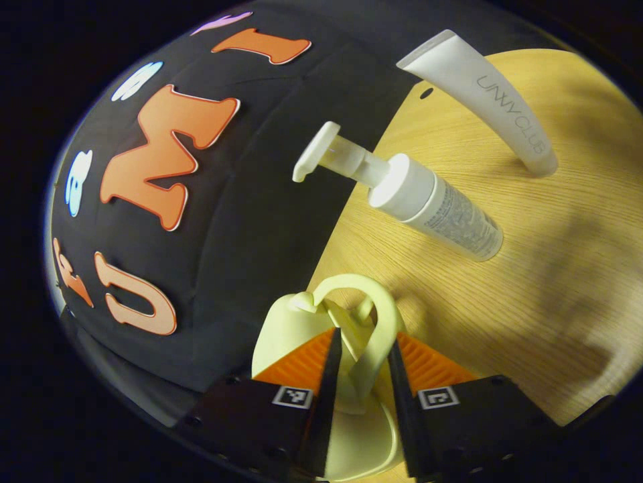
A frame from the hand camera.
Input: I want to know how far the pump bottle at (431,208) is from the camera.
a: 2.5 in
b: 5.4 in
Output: b
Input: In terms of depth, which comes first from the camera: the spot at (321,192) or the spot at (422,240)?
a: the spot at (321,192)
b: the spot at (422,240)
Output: b
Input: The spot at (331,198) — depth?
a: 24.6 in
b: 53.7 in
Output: a
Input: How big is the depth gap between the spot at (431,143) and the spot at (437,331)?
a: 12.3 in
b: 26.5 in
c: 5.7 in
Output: c
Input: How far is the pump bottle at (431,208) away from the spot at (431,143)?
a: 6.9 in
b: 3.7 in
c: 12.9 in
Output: c
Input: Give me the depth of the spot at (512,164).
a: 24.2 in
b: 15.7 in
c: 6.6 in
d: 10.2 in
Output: c
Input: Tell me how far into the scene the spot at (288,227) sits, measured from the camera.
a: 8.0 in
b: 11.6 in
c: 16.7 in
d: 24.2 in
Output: d
